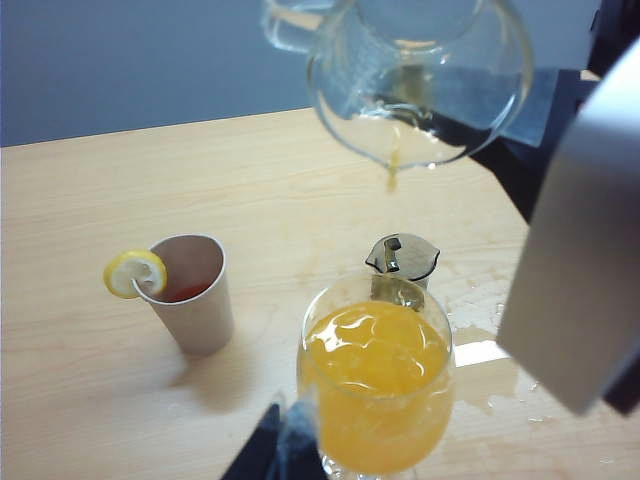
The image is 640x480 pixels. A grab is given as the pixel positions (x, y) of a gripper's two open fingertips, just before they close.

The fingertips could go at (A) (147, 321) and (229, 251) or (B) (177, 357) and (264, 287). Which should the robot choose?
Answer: A

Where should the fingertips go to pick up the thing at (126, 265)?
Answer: [[139, 313], [228, 251]]

